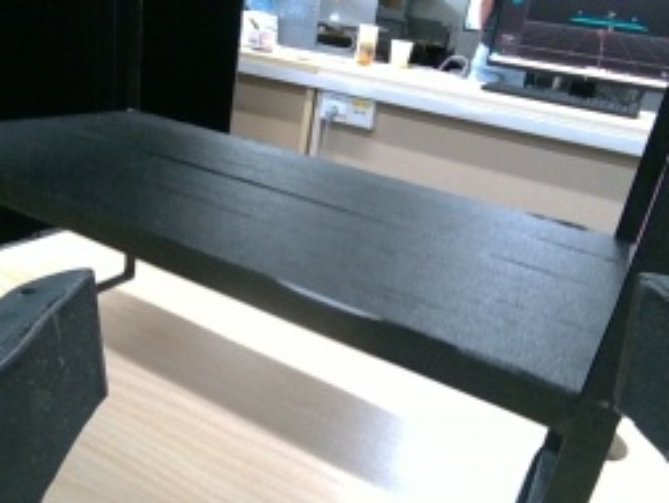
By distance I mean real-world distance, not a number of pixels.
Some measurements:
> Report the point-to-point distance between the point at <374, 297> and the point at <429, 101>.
About 1324 mm, straight-line.
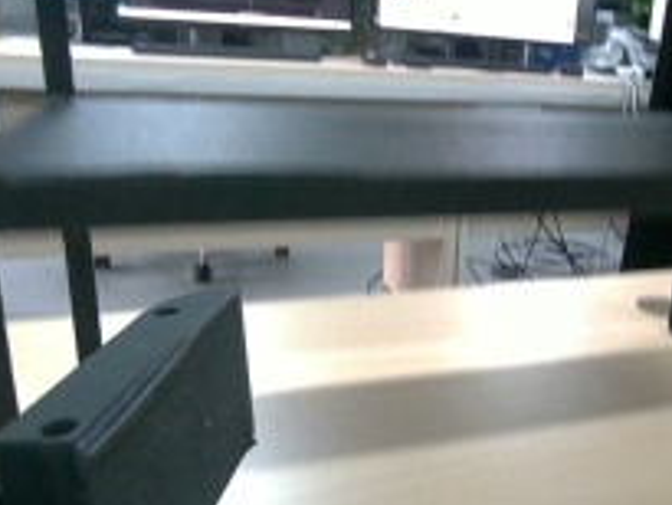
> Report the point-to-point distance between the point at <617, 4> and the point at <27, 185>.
About 5886 mm, straight-line.
